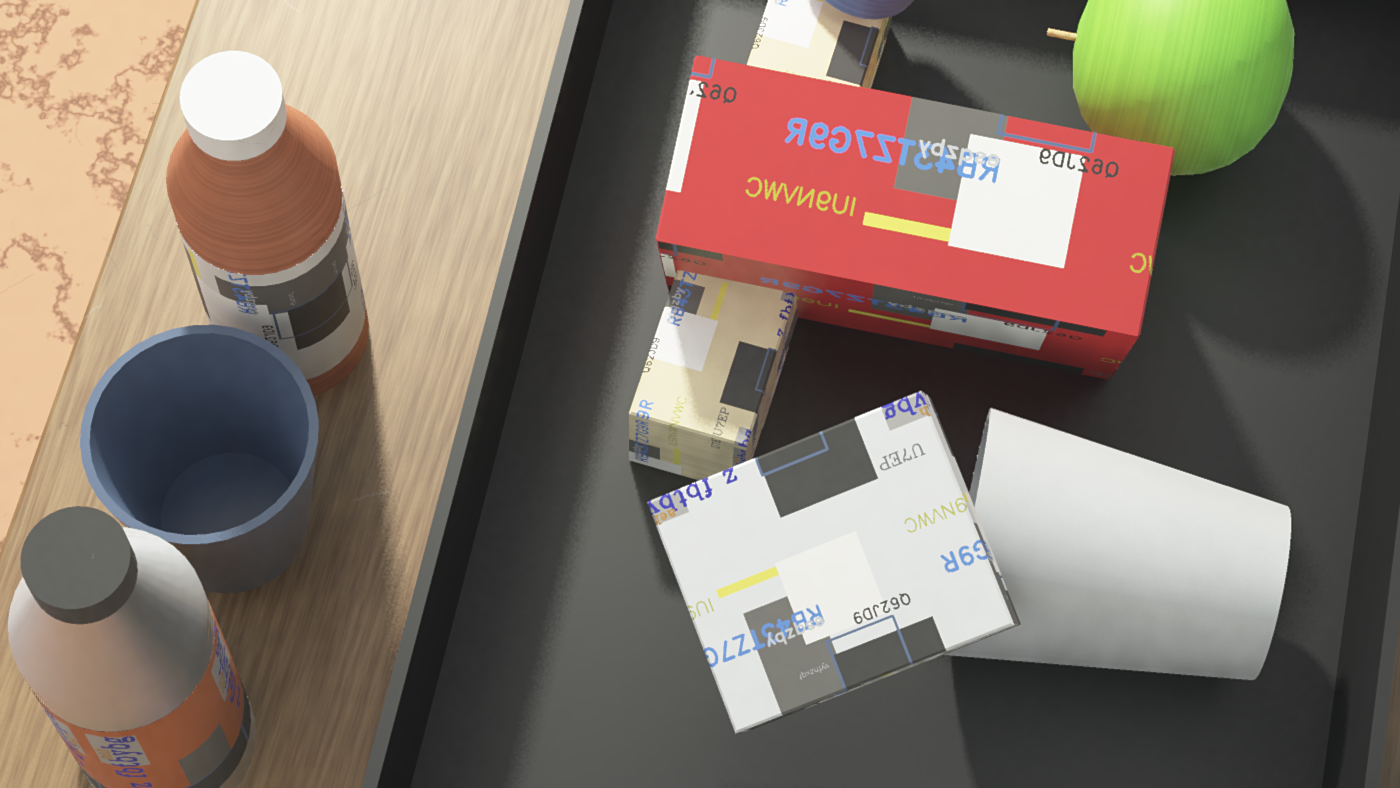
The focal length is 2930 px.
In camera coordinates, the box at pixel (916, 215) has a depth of 94.0 centimetres.
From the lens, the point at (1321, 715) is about 97.1 centimetres away.
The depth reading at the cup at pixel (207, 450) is 99.4 centimetres.
